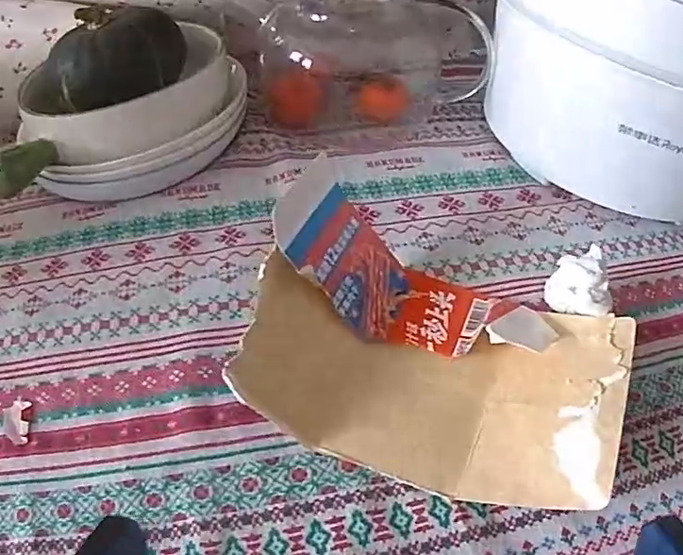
How far away does the point at (370, 456) sit from the point where this was shot in mm?
Approx. 248 mm.
Which would the camera see as farther away: the point at (582, 523) or the point at (178, 293)?
The point at (178, 293).
I'd like the distance from the camera to the point at (106, 319). (Unit: mm)
Approx. 300 mm.
Need depth of the point at (464, 217) from the camera. (Unit: mm)
Approx. 365 mm.
Tell me how much more distant the point at (591, 67) is than the point at (371, 447). (Unit: mm)
Approx. 54 mm.
